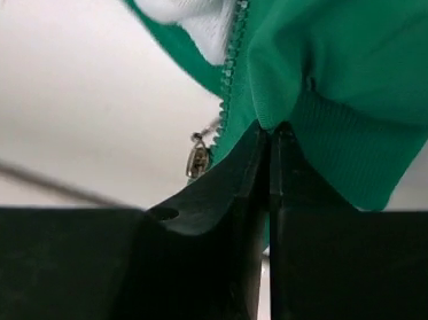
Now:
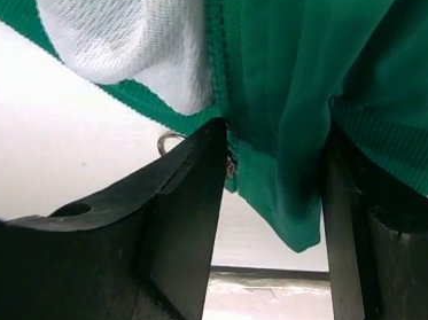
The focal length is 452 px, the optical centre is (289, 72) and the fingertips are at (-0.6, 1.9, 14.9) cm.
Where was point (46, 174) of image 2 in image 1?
[76, 113]
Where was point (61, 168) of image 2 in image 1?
[88, 112]
